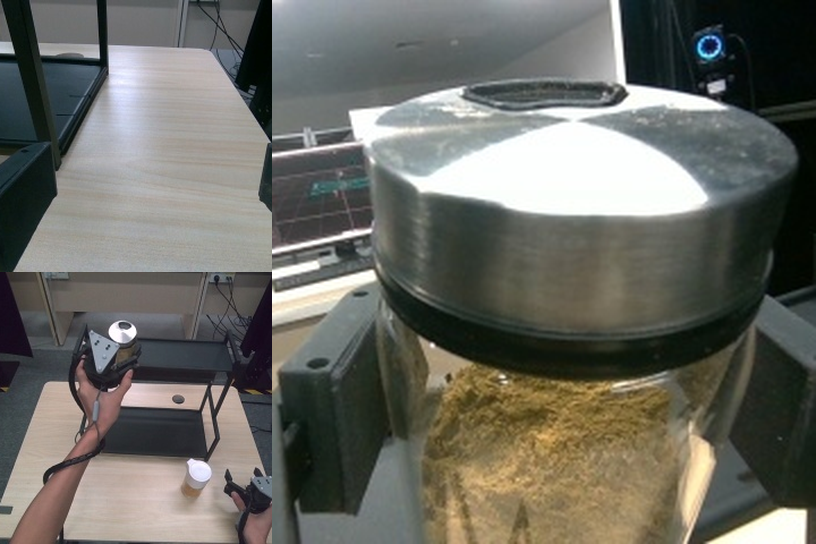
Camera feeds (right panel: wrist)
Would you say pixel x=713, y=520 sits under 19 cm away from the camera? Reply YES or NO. NO
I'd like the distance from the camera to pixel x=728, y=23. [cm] 126.1 cm
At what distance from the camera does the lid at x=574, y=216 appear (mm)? 51 mm
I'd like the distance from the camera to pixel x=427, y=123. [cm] 6.8 cm
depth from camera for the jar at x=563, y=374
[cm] 5.8 cm
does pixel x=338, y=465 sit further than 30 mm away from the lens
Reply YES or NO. YES
